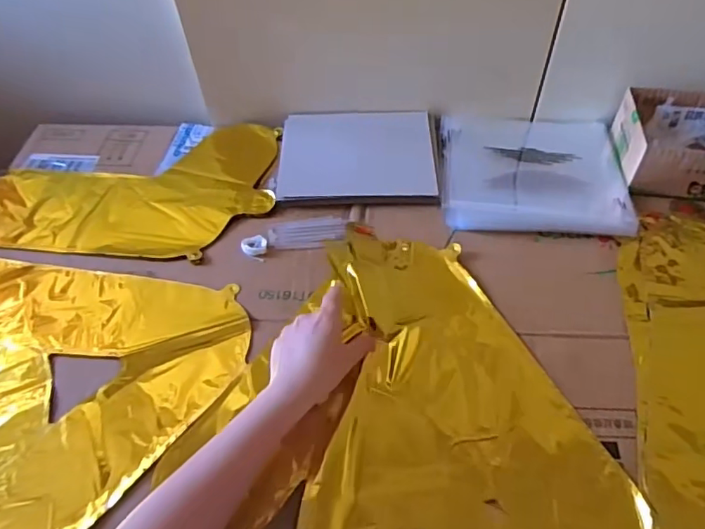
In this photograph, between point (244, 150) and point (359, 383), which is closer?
point (359, 383)

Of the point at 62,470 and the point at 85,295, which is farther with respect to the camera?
the point at 85,295

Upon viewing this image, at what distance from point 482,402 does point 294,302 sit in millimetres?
220

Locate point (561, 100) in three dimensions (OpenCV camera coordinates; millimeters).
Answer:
(286, -224, 734)

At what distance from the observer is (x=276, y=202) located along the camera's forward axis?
26.24 inches

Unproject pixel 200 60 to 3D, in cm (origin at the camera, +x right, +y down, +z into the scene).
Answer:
(-19.8, -26.7, 70.2)

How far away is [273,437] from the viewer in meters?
0.445

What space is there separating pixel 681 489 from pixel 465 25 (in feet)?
1.845

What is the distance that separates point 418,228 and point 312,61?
0.928 ft

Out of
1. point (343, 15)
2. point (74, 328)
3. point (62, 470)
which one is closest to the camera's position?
point (62, 470)

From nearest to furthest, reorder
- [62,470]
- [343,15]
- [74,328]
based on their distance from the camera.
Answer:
1. [62,470]
2. [74,328]
3. [343,15]

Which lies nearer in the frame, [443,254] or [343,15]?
[443,254]

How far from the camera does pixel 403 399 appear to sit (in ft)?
1.662

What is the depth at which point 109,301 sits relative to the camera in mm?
585

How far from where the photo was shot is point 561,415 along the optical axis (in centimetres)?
49.1

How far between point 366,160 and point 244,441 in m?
0.372

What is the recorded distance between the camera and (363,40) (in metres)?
0.709

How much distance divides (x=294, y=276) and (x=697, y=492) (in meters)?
0.424

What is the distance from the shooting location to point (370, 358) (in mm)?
531

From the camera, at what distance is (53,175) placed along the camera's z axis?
73.1cm

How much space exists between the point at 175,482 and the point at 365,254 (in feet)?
0.993

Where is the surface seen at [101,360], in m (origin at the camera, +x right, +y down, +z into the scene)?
(-0.251, 0.096, 0.538)

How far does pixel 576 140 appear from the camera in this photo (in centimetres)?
75.3
